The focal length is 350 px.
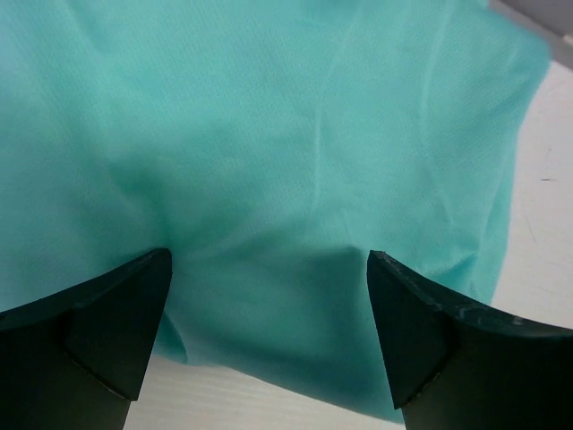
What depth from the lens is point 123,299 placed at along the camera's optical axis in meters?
0.11

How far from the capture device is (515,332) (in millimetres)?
62

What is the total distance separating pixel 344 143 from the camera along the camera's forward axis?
17.0cm

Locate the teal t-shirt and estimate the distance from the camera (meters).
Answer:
(295, 125), 0.161 meters

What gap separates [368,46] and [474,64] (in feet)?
0.21

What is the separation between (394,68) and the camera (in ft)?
0.58

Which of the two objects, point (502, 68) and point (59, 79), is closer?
point (59, 79)

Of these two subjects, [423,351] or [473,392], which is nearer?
[473,392]

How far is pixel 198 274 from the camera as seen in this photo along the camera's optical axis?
15.4 cm

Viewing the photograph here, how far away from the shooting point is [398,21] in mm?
176

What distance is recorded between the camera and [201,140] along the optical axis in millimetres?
146

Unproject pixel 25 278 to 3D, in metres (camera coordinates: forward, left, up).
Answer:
(0.132, 0.096, -0.023)

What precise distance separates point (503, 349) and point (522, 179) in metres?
0.25

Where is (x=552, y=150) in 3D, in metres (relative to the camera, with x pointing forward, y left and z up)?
(0.260, -0.204, 0.051)

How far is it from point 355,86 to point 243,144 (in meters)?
0.07

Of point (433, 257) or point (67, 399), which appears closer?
point (67, 399)

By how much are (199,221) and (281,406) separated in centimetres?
14.4

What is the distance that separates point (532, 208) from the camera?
25.8 cm
